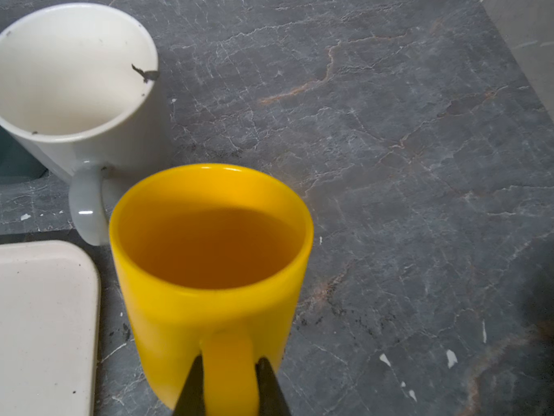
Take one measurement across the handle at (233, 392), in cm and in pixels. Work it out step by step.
Physical size ~ 1.2 cm
Edge pixels: (204, 394), (258, 392)
Apparent size = sqrt((258 - 204)**2 + (394 - 392)**2) = 54 px
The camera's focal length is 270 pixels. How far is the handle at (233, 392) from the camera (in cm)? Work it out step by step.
Depth = focal length * physical size / apparent size = 270 * 1.2 / 54 = 6.0 cm
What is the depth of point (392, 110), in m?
0.270
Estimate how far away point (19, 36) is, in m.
0.140
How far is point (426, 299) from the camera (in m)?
0.206
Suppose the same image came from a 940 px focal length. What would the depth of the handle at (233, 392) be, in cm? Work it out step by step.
Depth = focal length * physical size / apparent size = 940 * 1.2 / 54 = 20.9 cm
